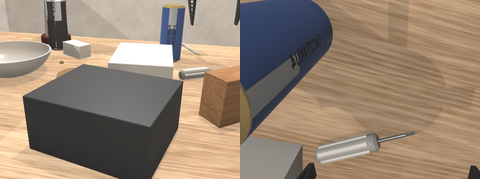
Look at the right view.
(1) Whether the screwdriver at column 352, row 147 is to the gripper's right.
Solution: no
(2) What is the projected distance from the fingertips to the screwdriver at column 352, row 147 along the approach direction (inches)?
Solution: 3 inches
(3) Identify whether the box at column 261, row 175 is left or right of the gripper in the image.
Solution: left
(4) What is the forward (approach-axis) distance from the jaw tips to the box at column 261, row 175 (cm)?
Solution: 5 centimeters
